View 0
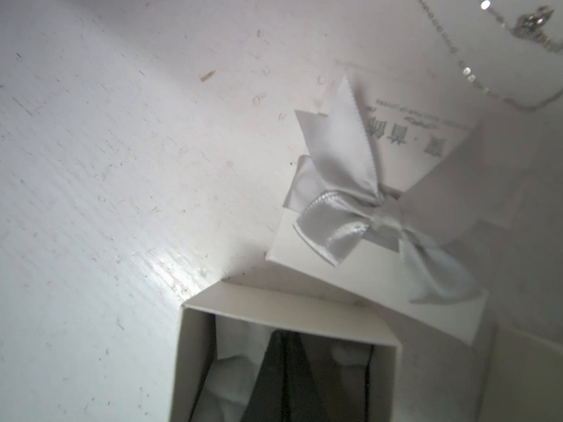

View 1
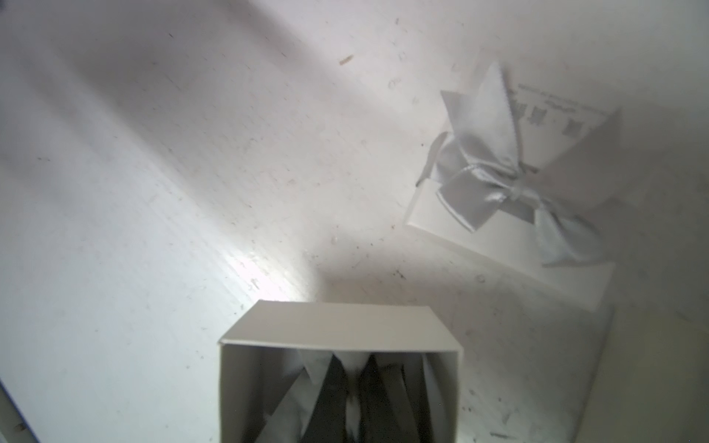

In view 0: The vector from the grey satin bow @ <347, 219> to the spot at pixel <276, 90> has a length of 2.8 inches.
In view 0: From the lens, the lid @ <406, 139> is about 3.3 inches away.
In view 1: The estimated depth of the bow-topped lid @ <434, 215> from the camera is 3.9 inches.
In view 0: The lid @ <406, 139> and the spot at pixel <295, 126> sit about 2.0 inches from each other.
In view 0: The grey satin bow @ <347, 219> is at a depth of 3.1 inches.
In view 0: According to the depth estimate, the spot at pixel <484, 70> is 4.1 inches from the camera.
